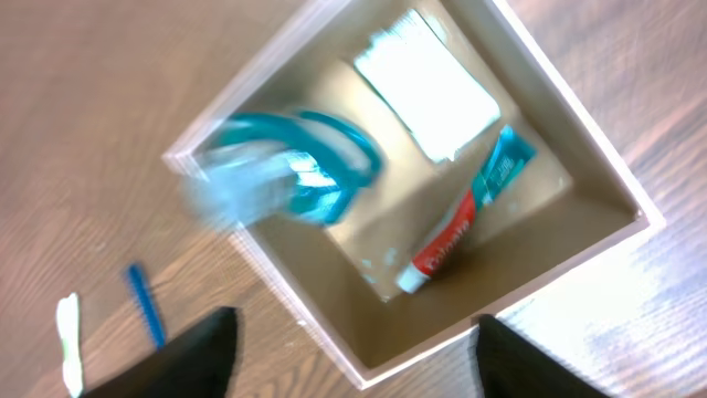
**Can you tell how far the spot at (478,105) is from the camera (inches)?**
around 10.6 inches

**The spot at (637,377) vs the spot at (683,153), which is nearer the lens?**
the spot at (683,153)

**Between the spot at (637,377) and the spot at (683,153), what's the distance (inches)?**
around 7.2 inches

**Which is further off, the spot at (661,104) or the spot at (508,33)?**
the spot at (661,104)

